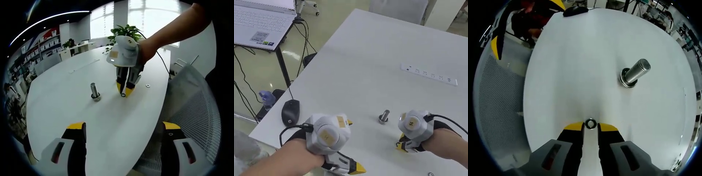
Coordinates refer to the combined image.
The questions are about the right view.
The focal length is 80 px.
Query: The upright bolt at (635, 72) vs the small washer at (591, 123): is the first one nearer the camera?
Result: Yes.
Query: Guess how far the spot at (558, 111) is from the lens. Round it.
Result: 13 cm.
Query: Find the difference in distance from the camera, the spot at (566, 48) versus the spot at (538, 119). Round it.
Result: 3 cm.
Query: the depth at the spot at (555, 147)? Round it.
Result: 5 cm.
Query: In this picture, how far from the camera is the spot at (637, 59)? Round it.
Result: 15 cm.
